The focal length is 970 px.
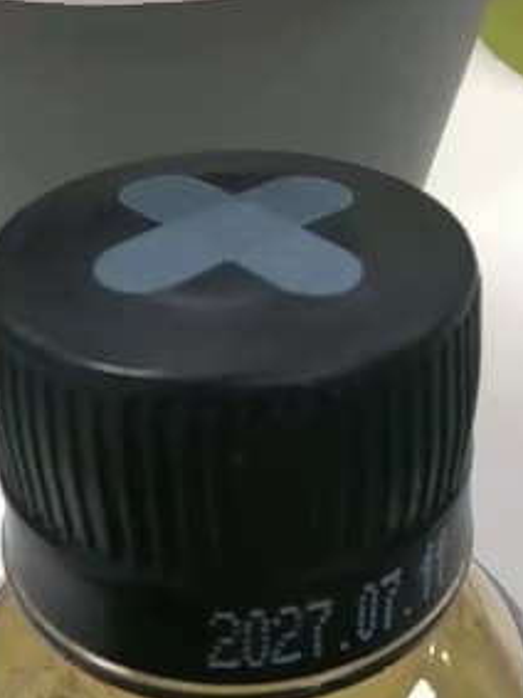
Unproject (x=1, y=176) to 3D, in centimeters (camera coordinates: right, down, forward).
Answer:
(-6.1, -4.1, 23.1)

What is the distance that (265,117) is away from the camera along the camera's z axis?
213 mm

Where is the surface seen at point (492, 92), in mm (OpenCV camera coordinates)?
(117, -130, 497)

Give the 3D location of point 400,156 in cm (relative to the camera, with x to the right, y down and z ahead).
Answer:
(3.8, -5.2, 26.5)

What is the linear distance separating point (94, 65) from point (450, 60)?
10.1 cm

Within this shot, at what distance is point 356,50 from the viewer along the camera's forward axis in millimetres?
207

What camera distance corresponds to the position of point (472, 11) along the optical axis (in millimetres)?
239

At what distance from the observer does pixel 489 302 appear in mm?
422

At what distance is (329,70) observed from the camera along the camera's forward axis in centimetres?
20.8

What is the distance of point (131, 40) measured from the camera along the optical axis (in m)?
0.183

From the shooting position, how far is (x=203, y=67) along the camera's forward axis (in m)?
0.193

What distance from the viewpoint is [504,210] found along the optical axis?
452mm

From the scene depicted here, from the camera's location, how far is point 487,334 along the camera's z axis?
413 mm
